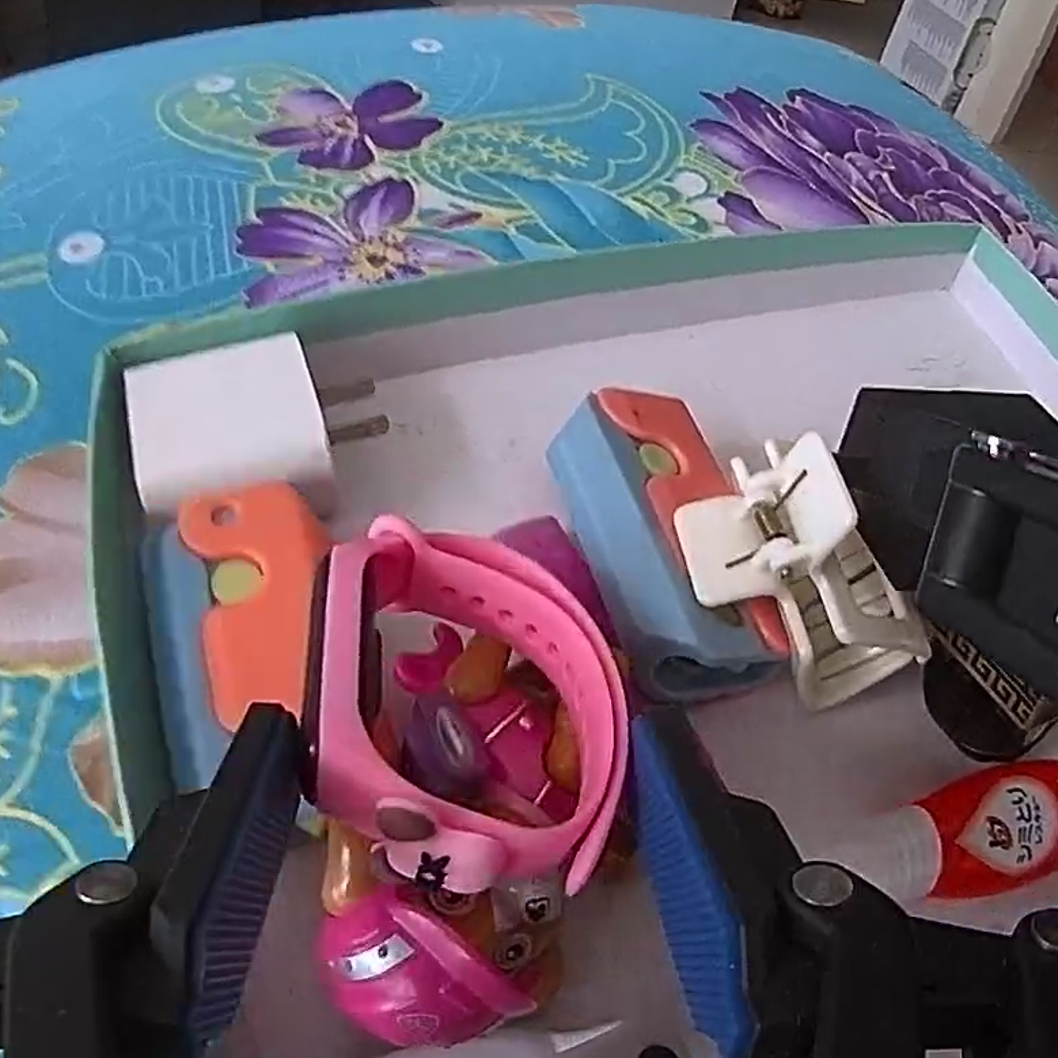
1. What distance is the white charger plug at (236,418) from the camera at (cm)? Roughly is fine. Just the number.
17
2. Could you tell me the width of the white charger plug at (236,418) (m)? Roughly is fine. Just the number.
0.04
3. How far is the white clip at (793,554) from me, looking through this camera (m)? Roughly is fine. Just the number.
0.14
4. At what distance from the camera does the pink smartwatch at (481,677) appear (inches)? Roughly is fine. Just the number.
5
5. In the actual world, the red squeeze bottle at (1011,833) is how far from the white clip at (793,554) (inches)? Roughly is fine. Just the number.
3
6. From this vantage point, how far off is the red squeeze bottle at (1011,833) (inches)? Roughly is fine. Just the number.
5
